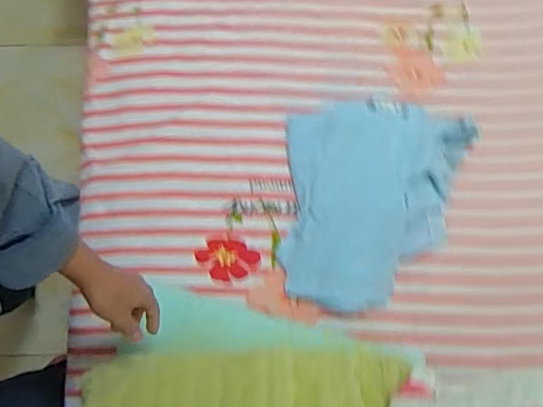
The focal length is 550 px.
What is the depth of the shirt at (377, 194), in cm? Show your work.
Edge pixels: (360, 99), (360, 314)
Real size ≈ 34.8 cm
Apparent size = 314 − 99 = 215 px
Distance from the camera = focal length × real size / apparent size = 550 × 34.8 / 215 = 89.0 cm
